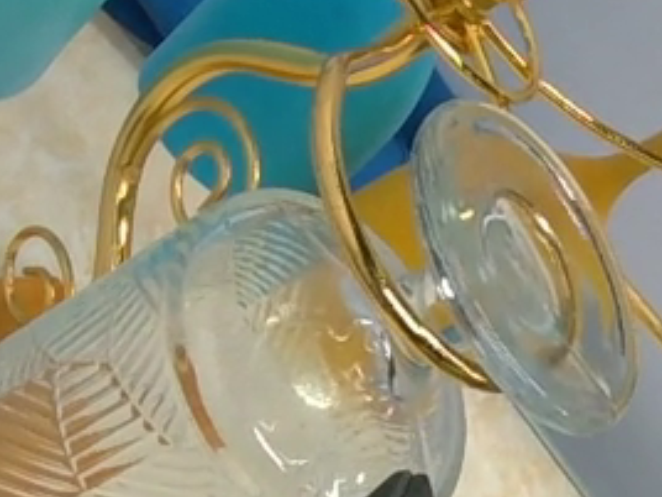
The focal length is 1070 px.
<question>I'd like the distance from the camera to the spot at (97,184).</question>
<answer>In camera coordinates, the spot at (97,184) has a depth of 60.2 cm.</answer>
<question>Tell me the distance between the spot at (248,283) and the spot at (3,433).</question>
<answer>The segment joining the spot at (248,283) and the spot at (3,433) has a length of 5.0 cm.</answer>
<question>The spot at (3,433) is how far from the camera?</question>
<answer>The spot at (3,433) appears at a camera distance of 19.1 cm.</answer>
